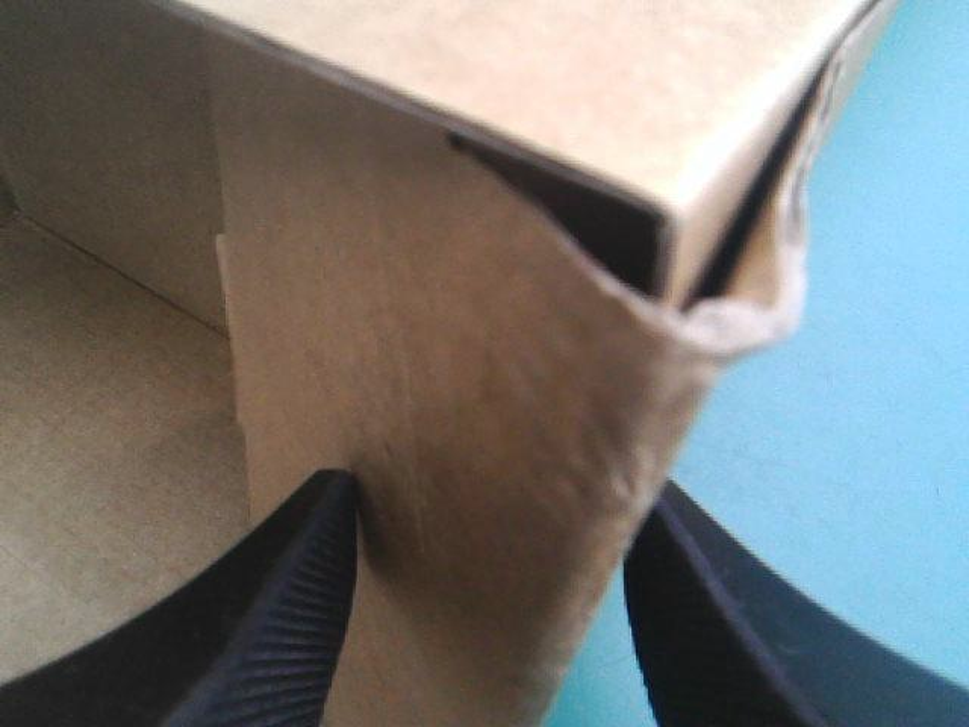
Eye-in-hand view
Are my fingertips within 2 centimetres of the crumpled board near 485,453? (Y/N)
N
